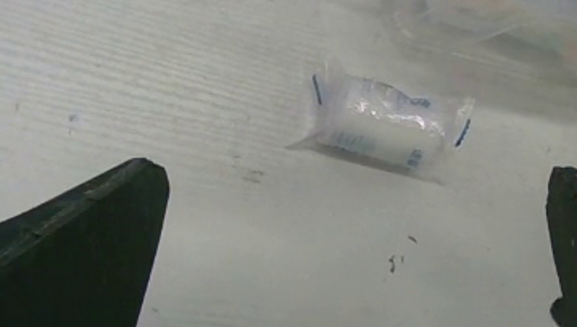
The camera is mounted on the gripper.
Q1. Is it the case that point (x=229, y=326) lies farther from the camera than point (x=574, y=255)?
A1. yes

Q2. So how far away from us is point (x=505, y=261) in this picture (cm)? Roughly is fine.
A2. 37 centimeters

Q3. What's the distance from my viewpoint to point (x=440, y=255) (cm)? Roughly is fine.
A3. 36 centimeters

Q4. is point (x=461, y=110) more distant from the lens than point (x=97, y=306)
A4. yes

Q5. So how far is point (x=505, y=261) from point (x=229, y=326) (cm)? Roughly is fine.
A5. 15 centimeters

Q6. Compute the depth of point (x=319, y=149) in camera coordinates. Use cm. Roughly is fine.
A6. 35 centimeters

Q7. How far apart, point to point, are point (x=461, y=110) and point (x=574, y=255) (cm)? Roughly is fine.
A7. 23 centimeters

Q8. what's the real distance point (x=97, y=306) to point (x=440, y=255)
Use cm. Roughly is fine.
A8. 26 centimeters

